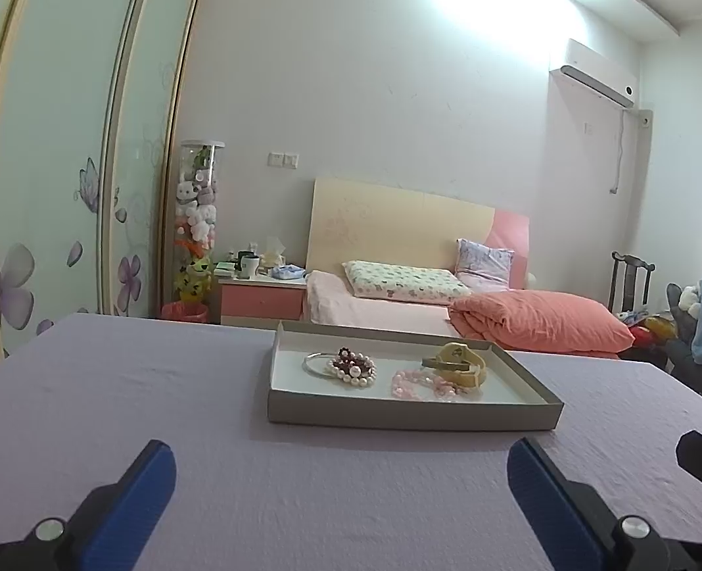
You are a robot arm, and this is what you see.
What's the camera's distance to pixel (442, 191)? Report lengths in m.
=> 2.513 metres
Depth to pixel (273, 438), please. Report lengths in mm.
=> 333 millimetres
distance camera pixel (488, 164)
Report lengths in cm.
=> 252.7 centimetres
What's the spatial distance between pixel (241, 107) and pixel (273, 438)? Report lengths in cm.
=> 228.2 centimetres
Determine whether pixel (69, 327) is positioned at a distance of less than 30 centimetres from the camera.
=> No
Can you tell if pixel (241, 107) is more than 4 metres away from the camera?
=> No
